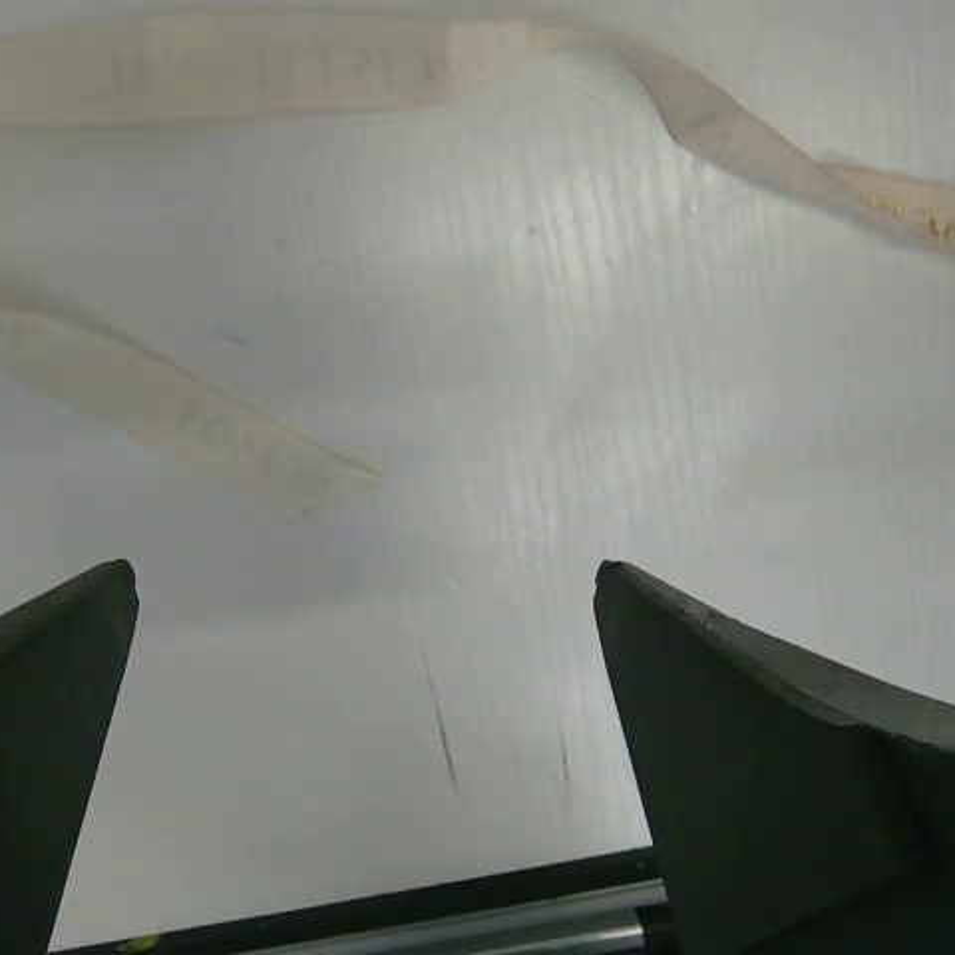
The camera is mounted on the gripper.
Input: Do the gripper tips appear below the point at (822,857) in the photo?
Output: no
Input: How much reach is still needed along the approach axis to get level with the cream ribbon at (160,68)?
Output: 13.5 centimetres
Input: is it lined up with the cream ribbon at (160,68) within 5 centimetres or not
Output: no
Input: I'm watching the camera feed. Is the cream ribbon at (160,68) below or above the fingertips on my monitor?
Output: above
